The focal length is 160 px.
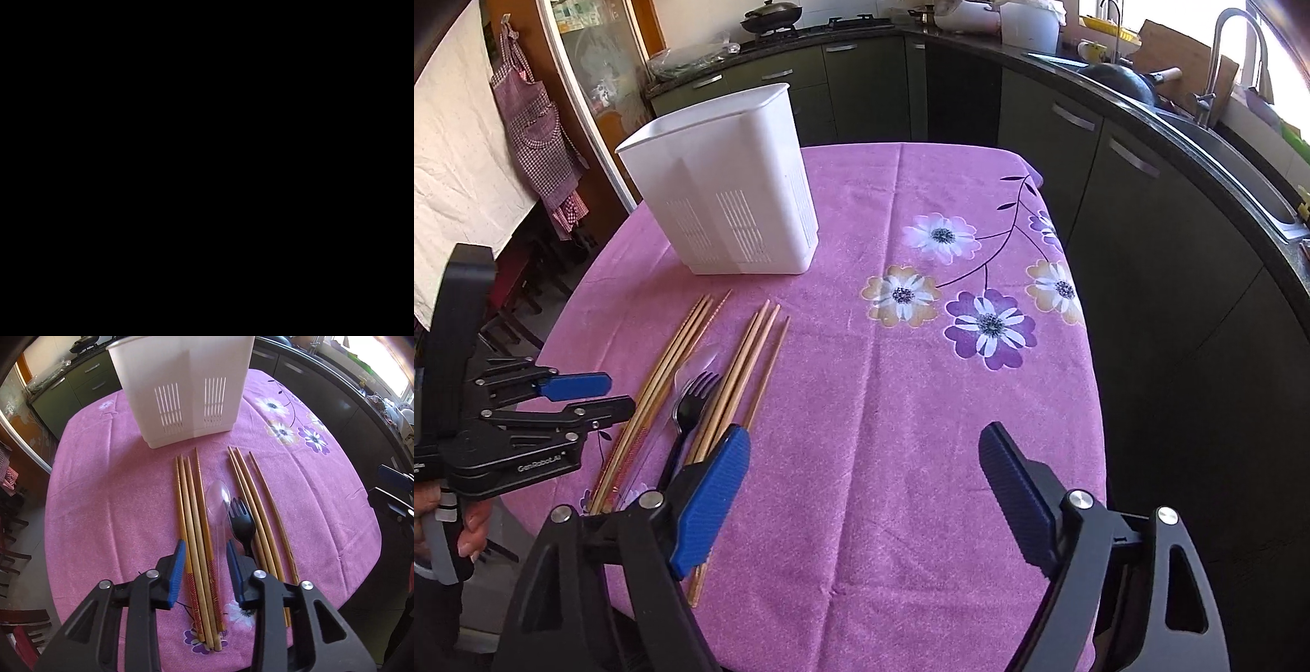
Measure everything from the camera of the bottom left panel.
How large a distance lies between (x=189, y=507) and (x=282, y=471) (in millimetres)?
136

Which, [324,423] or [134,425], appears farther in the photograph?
[324,423]

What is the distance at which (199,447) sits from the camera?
21.0 cm

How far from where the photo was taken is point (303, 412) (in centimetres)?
26.1

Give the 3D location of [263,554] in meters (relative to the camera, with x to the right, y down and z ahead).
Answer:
(0.063, 0.053, 0.157)

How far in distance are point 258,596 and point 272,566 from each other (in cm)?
10.0

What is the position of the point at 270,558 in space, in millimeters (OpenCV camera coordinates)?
(70, 57, 155)

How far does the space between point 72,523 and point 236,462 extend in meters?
0.248

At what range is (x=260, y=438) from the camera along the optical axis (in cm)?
22.0

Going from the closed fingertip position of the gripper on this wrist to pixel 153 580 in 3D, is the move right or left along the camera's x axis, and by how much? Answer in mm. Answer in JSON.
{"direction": "left", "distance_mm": 26}

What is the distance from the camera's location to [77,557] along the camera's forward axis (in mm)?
152

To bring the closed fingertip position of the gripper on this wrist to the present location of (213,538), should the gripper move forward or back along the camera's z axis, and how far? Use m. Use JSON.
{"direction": "forward", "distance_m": 0.037}

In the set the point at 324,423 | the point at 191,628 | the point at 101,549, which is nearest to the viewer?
the point at 191,628

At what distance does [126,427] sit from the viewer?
0.756 feet

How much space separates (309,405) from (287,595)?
77.2 cm

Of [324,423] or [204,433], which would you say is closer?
[204,433]

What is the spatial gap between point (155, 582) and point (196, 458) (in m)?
0.164

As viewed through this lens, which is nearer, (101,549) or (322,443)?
(101,549)

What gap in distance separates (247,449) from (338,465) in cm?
18.7

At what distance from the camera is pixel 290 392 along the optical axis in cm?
29.4

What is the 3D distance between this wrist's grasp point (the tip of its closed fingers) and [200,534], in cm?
3.6

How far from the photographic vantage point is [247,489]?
0.184 m

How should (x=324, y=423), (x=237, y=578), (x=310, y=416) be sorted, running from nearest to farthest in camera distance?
1. (x=237, y=578)
2. (x=310, y=416)
3. (x=324, y=423)

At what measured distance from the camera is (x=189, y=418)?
17.6 centimetres

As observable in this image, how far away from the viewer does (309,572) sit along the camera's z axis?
5.94 inches

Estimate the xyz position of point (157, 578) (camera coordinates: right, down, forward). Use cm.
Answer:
(-2.5, 3.8, 7.3)

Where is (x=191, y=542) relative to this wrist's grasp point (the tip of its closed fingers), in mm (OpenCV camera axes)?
(-14, 4, 32)
